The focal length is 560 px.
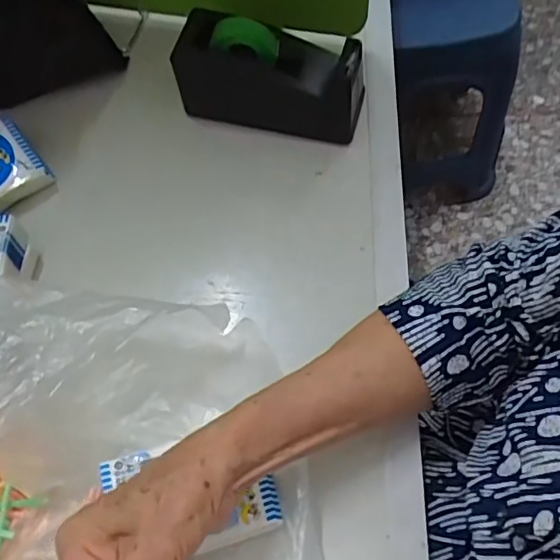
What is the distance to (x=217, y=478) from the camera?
27.9 cm

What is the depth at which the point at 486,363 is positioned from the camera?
0.334 meters

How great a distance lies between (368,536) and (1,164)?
0.394m

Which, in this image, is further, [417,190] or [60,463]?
[417,190]

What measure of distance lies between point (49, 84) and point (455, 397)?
43.5 centimetres

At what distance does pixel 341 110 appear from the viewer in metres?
0.452

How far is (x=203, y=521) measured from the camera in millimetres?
269

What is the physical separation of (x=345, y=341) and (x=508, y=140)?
1.134 metres

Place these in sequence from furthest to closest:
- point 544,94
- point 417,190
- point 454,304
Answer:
1. point 544,94
2. point 417,190
3. point 454,304

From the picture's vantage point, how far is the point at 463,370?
0.329 meters

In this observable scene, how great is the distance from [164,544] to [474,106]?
1.327 meters

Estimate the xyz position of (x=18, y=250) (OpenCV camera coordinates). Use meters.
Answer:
(-0.198, -0.022, 0.421)

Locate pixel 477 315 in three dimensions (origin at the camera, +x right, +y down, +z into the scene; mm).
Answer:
(115, 21, 324)

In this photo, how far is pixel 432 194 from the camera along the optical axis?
1.204 metres

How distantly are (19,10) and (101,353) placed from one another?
29.6 cm

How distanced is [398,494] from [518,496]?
0.315 feet

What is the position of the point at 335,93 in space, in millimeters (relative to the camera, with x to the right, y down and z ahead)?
(44, -146, 436)

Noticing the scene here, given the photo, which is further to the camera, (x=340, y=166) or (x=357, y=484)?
(x=340, y=166)

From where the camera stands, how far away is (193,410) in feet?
1.285

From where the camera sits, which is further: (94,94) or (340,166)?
(94,94)

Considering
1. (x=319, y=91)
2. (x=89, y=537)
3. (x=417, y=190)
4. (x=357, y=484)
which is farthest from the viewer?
(x=417, y=190)

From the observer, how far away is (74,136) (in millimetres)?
545

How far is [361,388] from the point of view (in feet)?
1.040
